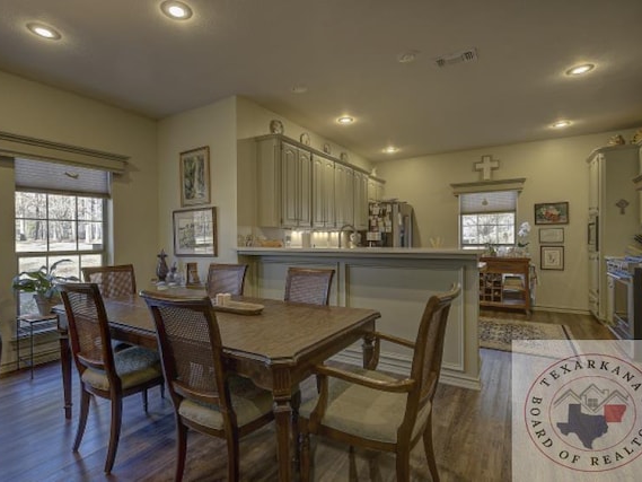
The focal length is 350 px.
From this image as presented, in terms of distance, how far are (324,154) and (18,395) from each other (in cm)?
404

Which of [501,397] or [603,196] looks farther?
[603,196]

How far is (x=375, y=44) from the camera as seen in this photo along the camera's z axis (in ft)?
9.21

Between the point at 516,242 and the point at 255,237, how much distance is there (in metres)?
4.58

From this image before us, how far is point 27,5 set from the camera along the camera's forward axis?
86.3 inches

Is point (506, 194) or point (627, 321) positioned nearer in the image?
point (627, 321)

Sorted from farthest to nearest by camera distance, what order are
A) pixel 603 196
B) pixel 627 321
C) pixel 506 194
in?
pixel 506 194, pixel 603 196, pixel 627 321

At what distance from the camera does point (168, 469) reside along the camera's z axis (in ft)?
5.97

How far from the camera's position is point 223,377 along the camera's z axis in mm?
1446

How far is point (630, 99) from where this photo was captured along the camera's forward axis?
4064 millimetres

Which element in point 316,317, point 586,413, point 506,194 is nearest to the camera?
point 316,317

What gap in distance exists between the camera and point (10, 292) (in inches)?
125

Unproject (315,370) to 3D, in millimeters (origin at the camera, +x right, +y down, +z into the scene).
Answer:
(-27, 580, 1550)

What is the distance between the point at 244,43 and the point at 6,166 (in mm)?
2492

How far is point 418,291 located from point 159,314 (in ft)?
7.06

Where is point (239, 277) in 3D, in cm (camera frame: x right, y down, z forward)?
(-69, 31, 293)

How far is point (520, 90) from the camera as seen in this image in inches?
148

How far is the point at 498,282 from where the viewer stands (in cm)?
559

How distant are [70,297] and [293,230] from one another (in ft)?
9.88

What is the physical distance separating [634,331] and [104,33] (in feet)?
16.9

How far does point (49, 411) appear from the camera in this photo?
7.91ft

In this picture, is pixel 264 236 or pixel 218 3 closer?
pixel 218 3

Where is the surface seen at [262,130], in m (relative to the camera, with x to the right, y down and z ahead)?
(-0.70, -1.30, 4.07)
